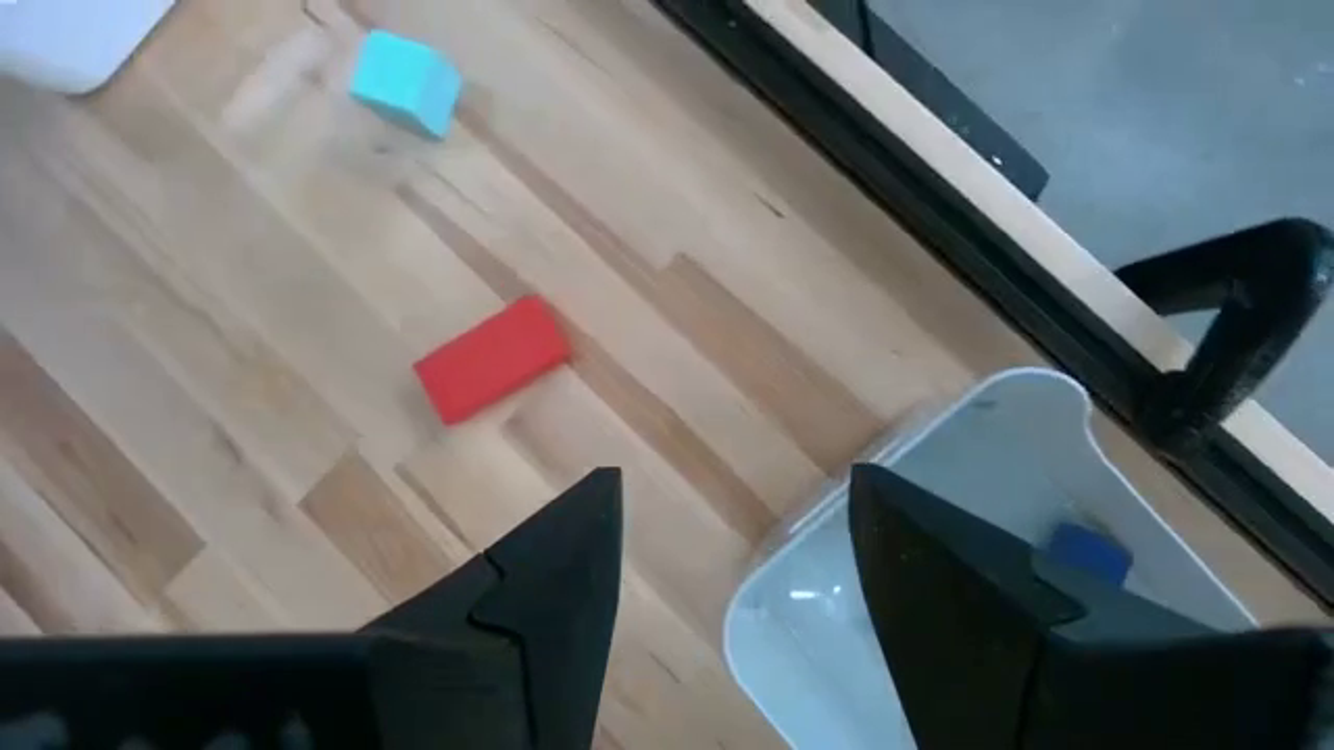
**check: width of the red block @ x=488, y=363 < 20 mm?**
No.

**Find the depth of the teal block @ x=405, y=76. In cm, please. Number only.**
27.8

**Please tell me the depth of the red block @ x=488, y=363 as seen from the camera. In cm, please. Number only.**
28.9

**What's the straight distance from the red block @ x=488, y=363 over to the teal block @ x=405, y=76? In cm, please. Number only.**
12.4

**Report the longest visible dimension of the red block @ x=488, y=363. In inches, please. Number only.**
2.5

